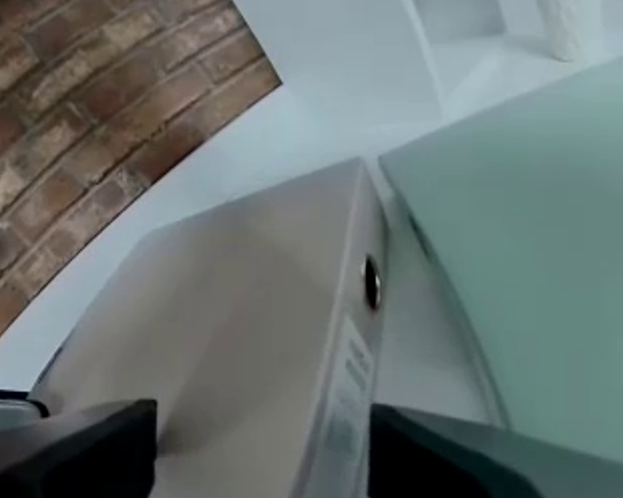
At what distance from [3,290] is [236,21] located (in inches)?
21.68

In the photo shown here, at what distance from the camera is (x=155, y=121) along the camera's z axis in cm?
38.4

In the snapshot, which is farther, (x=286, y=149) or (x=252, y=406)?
(x=286, y=149)

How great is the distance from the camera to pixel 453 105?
0.303m

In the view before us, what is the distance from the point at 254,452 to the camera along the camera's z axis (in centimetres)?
6.9

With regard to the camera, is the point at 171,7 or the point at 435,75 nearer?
the point at 435,75

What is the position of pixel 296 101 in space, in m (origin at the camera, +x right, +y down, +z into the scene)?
(-0.017, -0.220, 0.428)

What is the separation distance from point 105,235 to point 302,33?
348 mm

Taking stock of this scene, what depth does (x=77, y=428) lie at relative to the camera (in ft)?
0.163

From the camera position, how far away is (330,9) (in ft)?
0.912

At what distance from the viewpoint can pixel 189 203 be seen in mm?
363

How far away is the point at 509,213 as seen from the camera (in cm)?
13.1

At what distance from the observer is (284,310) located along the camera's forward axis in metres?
0.102

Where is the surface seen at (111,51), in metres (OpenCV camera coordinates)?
(-0.264, -0.281, 0.319)

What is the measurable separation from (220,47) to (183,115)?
0.425 ft

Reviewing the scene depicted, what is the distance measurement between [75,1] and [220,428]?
1.709 ft

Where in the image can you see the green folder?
(607, 247)

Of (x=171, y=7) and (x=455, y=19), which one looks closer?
(x=171, y=7)
